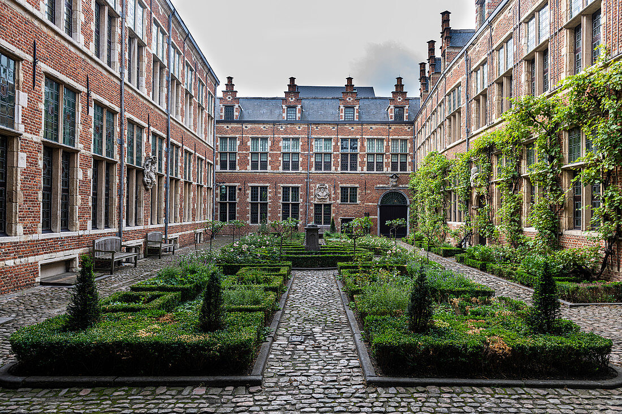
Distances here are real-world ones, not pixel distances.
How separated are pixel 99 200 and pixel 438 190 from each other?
16.3 m

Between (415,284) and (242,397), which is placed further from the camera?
(415,284)

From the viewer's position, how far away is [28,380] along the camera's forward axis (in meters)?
4.02

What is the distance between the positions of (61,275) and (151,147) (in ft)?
23.9

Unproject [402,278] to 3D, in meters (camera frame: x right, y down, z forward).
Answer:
(2.00, 1.55, 8.52)

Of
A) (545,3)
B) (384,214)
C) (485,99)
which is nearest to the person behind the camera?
(545,3)

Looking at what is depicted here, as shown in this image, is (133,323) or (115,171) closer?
(133,323)

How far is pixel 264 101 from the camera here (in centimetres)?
3112

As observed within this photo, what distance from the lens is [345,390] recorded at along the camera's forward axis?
4039mm

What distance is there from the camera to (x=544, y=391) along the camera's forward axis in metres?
4.03

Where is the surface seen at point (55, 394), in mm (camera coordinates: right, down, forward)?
(-2523, 1851, 3867)

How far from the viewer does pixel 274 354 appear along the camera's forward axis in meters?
5.00

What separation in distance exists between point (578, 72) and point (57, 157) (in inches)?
530

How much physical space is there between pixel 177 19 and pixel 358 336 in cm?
1739

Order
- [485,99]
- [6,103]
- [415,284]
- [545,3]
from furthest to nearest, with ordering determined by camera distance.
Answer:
[485,99]
[545,3]
[6,103]
[415,284]

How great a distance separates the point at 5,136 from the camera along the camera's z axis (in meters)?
8.07

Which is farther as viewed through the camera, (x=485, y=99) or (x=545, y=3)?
(x=485, y=99)

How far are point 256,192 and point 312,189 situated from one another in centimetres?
419

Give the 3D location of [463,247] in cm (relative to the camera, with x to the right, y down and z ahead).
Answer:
(682, 182, 1748)

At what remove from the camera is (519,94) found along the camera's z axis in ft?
43.1

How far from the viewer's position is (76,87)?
10.4 m

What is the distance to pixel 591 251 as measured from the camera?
923 centimetres

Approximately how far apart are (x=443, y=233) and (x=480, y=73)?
8.30 meters
